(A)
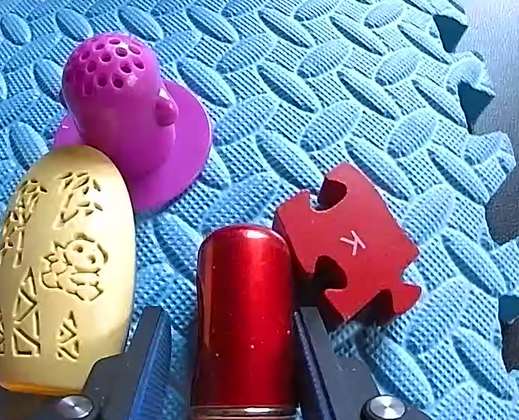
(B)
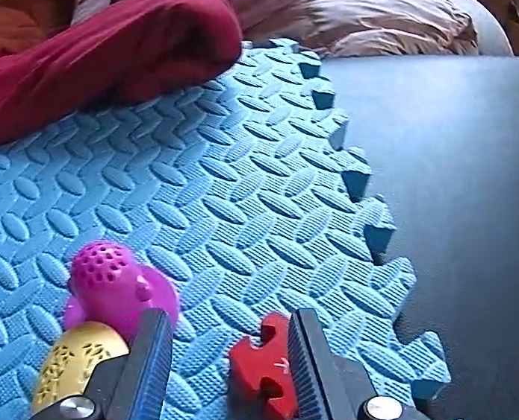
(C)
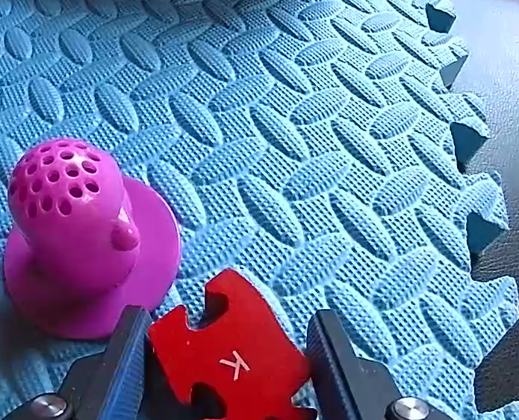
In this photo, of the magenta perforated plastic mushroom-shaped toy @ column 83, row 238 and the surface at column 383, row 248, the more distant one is the surface at column 383, row 248.
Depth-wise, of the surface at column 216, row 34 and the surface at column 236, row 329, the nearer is the surface at column 236, row 329.
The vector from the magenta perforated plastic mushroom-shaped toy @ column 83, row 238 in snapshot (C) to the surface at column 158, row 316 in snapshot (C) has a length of 3.5 centimeters.
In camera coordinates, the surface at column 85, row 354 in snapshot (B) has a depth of 16.5 centimeters.
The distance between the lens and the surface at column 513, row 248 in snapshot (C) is 15.3 centimeters.
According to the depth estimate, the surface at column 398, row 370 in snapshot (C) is 12.4 centimeters from the camera.
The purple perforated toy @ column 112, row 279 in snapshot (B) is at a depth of 17.8 centimeters.
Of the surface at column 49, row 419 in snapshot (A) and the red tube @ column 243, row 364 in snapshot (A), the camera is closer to the surface at column 49, row 419 in snapshot (A).
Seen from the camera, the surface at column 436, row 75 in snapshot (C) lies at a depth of 19.6 centimeters.
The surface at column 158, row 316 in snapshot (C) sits 12.6 centimeters from the camera.
